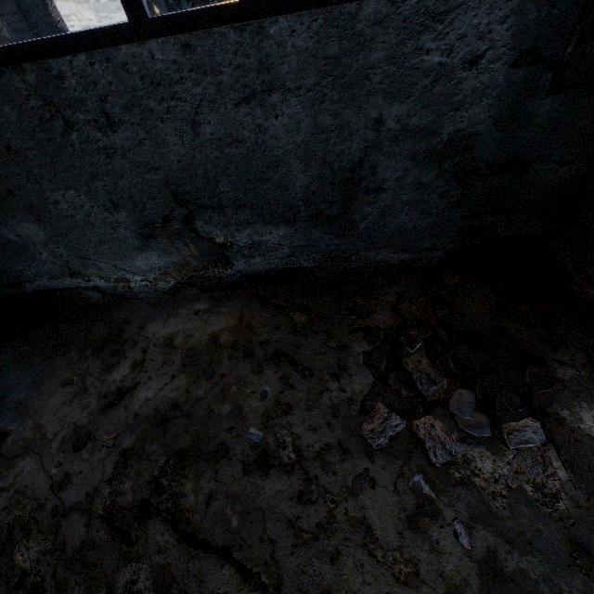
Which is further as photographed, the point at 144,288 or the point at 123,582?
the point at 144,288

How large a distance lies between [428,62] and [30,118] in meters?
3.17

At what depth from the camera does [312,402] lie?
2904 millimetres

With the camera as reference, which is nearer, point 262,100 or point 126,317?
point 262,100

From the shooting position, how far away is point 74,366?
3.57 meters

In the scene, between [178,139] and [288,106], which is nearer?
[288,106]

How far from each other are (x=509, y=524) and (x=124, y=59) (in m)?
4.36

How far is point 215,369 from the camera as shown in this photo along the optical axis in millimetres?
3281

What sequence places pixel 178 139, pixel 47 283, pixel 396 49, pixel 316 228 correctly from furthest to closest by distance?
pixel 47 283, pixel 316 228, pixel 178 139, pixel 396 49

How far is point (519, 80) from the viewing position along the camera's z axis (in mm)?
2262

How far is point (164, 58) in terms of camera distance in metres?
2.15

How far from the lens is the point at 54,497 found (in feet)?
8.71

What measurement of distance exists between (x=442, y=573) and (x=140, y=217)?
3973 mm

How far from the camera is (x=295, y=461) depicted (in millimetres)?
2586

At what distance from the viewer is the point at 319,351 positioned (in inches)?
128

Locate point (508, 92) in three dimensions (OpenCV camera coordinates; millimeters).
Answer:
(1650, -1599, 2320)

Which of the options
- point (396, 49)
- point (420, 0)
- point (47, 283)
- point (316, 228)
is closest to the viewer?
point (420, 0)

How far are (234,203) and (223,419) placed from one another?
2159 mm

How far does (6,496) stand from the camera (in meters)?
2.72

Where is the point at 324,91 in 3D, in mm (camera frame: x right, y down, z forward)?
(213, -1598, 2309)

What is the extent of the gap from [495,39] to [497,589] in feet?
12.2

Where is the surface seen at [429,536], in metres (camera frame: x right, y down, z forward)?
(0.96, 1.74, 2.15)

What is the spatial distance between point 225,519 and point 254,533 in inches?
10.2
